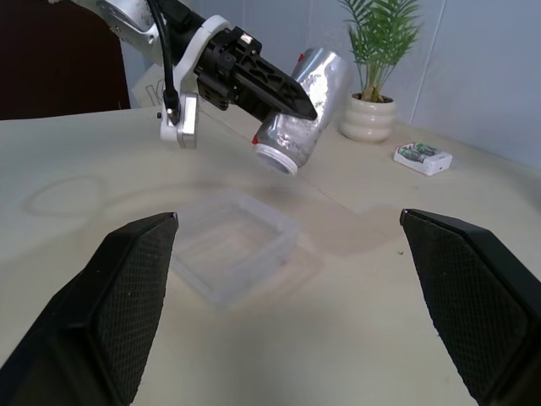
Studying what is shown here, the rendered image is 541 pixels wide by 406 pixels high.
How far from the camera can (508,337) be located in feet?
0.20

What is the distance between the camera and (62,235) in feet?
1.17

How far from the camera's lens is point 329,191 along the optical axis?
48.0cm

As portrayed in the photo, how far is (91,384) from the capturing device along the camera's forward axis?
60mm

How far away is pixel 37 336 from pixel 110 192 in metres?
0.42

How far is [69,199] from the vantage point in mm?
418

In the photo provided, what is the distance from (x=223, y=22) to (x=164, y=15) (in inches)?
1.98

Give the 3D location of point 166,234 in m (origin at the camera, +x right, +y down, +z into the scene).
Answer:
(-0.028, 0.009, 0.094)

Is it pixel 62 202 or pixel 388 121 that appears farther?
pixel 388 121

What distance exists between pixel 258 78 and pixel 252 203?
0.552 feet

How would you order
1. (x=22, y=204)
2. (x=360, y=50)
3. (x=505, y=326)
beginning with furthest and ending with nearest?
(x=360, y=50) > (x=22, y=204) > (x=505, y=326)

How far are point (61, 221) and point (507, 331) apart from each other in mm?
423

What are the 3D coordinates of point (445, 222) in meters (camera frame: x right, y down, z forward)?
(0.045, 0.005, 0.083)

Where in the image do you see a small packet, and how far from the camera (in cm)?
[422,157], 54.8 cm

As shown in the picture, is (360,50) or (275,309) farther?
(360,50)

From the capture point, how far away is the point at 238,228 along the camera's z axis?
1.253ft

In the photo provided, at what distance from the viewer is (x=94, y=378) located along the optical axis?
0.197ft

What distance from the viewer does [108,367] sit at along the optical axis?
0.06 m
